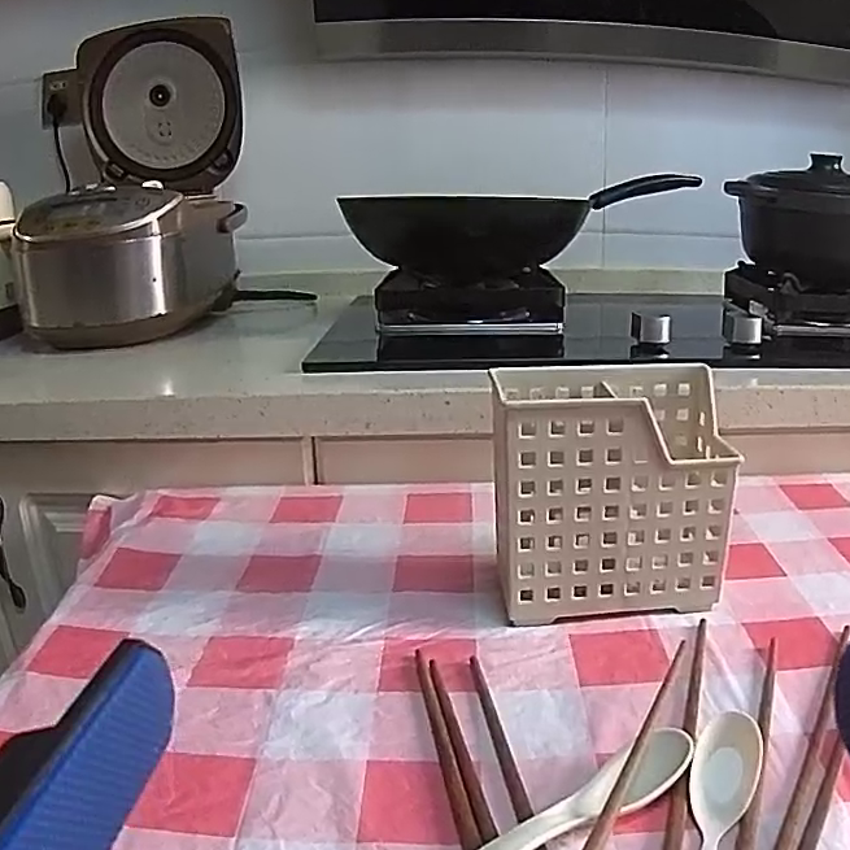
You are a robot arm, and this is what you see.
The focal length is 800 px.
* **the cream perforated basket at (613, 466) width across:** 14.7 cm.
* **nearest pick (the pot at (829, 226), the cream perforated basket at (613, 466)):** The cream perforated basket.
